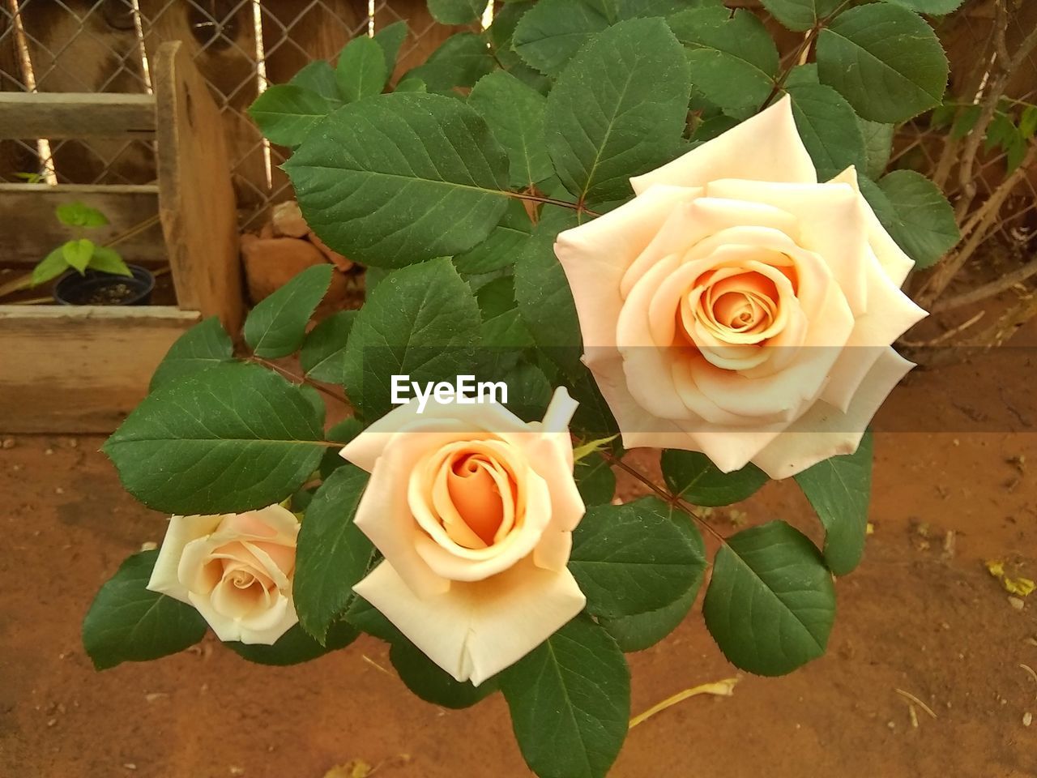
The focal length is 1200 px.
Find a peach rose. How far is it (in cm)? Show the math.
Location: (741, 302)
Edge pixels: (648, 174), (847, 451)
Apparent size = √((847 − 648)² + (451 − 174)²) = 341 px
Physical size ≈ 9.0 cm
Distance from the camera = focal length × physical size / apparent size = 1200 × 9.0 / 341 = 31.7 cm
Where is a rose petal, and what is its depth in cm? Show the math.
Location: (477, 616)
Edge pixels: (361, 596), (581, 610)
Apparent size = √((581 − 361)² + (610 − 596)²) = 220 px
Physical size ≈ 5.8 cm
Distance from the camera = focal length × physical size / apparent size = 1200 × 5.8 / 220 = 31.6 cm
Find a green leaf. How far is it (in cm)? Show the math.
Location: (400, 180)
Edge pixels: (292, 184), (506, 175)
Apparent size = √((506 − 292)² + (184 − 175)²) = 214 px
Physical size ≈ 6.6 cm
Distance from the camera = focal length × physical size / apparent size = 1200 × 6.6 / 214 = 37.0 cm
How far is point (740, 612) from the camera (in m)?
0.456
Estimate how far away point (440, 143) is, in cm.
37.3
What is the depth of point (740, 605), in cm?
45.7
